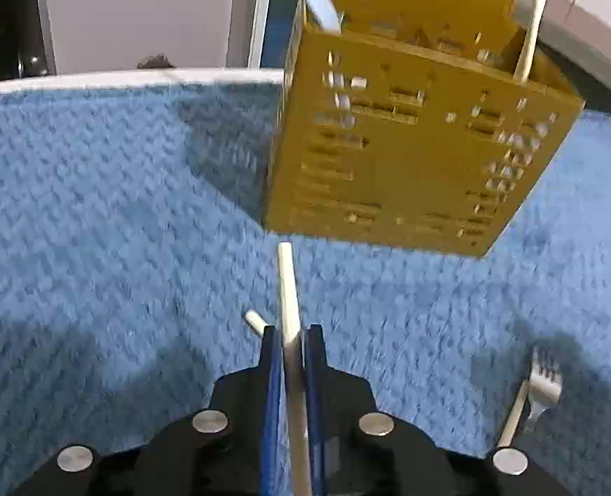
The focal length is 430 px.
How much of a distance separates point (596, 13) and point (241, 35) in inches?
48.73

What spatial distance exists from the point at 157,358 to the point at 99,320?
3.7cm

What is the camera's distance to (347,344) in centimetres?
22.0

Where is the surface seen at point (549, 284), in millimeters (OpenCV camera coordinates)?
(176, 27, 277)

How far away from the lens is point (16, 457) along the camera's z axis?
0.146 metres

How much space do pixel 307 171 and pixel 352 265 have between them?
0.213 ft

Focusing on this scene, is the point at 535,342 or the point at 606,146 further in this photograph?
the point at 606,146

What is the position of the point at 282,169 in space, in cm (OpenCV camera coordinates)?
(-1.2, -4.0, 21.9)

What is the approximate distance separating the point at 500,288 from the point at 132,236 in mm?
232

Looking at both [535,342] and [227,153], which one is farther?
[227,153]

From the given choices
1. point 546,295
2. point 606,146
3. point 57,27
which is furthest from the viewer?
point 57,27

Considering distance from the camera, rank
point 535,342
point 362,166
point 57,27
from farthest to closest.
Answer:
point 57,27 → point 535,342 → point 362,166

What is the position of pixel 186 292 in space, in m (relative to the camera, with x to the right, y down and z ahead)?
(-0.062, 0.023, 0.219)

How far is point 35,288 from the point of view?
19.9cm

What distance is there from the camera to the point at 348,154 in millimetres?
211

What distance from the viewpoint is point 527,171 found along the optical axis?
21.9 cm

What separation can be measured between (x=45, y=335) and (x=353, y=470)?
0.591ft

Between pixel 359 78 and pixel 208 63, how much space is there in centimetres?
116.9

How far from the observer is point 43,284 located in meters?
0.201

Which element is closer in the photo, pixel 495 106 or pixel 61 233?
pixel 495 106

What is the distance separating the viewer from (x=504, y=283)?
269 mm

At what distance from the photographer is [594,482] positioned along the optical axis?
188 mm

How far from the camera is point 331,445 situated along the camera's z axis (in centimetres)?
7.4
